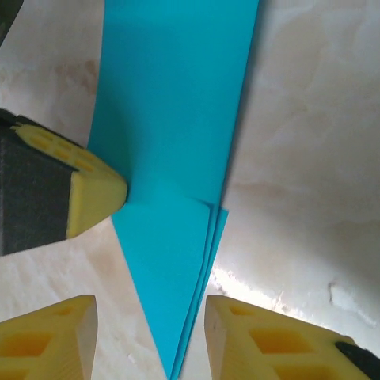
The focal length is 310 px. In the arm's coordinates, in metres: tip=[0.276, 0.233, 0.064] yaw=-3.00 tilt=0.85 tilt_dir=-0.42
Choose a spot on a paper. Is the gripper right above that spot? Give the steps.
Paper: pixel (173, 103)
Where the gripper would land: (239, 272)
Error right in the picture ≈ -0.032 m
Error up in the picture ≈ 0.077 m
Picture right, in the arm's axes = (cos(yaw), sin(yaw)) = (cos(-3.00), sin(-3.00)) = (-0.990, -0.141)
Picture up, in the arm's axes = (-sin(yaw), cos(yaw)) = (0.141, -0.990)
Move = error right × picture right + error up × picture up = -0.032 × (-0.990, -0.141) + 0.077 × (0.141, -0.990) = (0.043, -0.072) m
Goal = tip + move = (0.276, 0.233) + (0.043, -0.072) = (0.319, 0.161) m
Distance to move = √(0.043² + (-0.072)²) = 0.084 m
Lined up (within 0.02 m)? 0.084 ≥ 0.02, so no
